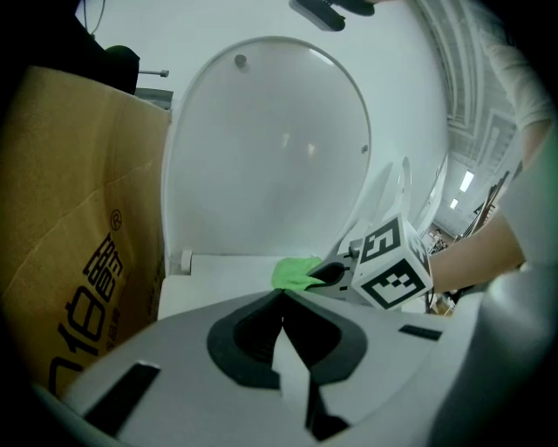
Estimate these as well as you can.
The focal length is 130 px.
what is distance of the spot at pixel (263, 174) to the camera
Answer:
18.0 centimetres
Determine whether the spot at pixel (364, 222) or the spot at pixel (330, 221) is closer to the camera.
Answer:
the spot at pixel (330, 221)
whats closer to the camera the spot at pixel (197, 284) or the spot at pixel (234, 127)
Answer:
the spot at pixel (234, 127)
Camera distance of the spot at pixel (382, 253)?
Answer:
10.4 centimetres
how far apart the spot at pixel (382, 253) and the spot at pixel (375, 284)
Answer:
3.0 centimetres
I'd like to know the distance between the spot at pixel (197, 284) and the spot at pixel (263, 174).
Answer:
18.7 centimetres
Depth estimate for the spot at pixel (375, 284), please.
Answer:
10.1 centimetres
